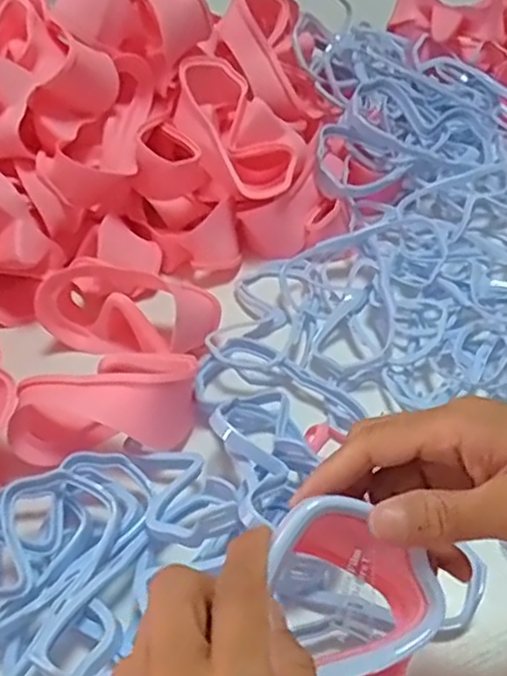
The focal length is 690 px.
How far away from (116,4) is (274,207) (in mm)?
216

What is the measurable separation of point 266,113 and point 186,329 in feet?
0.690

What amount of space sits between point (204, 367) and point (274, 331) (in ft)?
0.235

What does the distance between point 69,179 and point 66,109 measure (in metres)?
0.068

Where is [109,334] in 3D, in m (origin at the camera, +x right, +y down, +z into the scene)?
(-0.123, 0.000, 0.627)

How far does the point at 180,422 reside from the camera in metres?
0.550

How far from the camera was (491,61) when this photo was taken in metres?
0.855

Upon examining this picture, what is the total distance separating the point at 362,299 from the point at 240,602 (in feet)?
1.326

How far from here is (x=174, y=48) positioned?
655mm

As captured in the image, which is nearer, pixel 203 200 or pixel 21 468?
pixel 21 468

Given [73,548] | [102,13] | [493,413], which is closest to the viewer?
[493,413]

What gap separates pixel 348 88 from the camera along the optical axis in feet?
2.427

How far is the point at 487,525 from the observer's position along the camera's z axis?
0.805 feet

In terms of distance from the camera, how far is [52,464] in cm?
53.8

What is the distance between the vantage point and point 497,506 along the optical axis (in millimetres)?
245

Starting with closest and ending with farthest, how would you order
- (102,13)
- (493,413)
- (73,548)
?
(493,413) < (73,548) < (102,13)

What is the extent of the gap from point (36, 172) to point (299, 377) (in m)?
0.292

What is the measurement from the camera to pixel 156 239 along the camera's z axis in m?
0.667

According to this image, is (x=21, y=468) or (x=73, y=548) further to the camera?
(x=21, y=468)

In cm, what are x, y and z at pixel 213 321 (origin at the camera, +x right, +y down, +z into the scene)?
(-3.2, -1.2, 59.5)

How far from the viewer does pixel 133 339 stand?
62.4 cm

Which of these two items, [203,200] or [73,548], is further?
[203,200]

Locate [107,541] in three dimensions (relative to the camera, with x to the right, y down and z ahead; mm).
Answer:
(-94, 134, 456)
